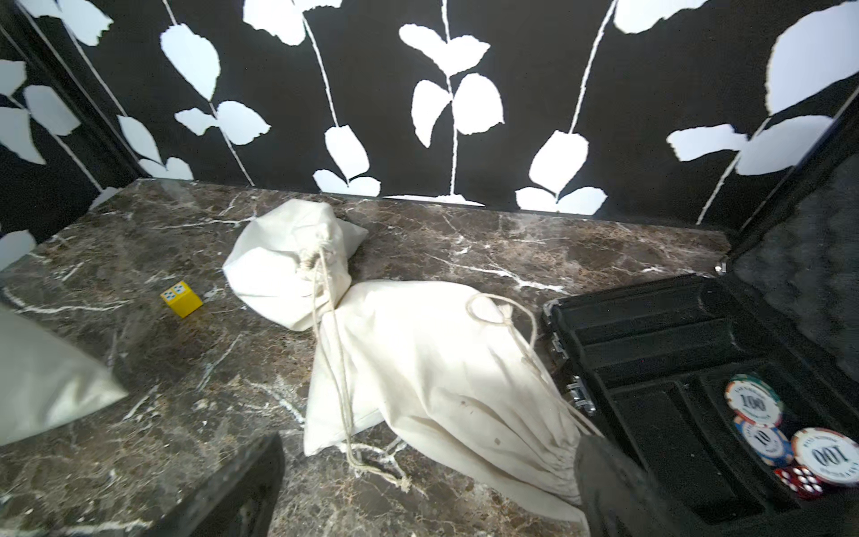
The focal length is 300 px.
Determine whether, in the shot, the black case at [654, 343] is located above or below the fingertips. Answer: above
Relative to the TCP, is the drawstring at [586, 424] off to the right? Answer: yes
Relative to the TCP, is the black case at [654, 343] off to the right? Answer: yes
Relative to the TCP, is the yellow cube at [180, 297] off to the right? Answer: no
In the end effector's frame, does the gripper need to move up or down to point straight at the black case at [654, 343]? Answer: down
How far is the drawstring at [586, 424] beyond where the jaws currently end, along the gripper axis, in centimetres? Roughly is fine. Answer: 7
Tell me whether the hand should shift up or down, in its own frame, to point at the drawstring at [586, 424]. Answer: down
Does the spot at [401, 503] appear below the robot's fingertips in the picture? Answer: yes
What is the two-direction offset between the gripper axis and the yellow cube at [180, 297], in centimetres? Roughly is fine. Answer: 32 to the left, 11 down
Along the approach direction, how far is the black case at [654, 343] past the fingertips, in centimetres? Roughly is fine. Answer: 19
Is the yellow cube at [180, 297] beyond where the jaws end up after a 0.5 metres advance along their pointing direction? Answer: no
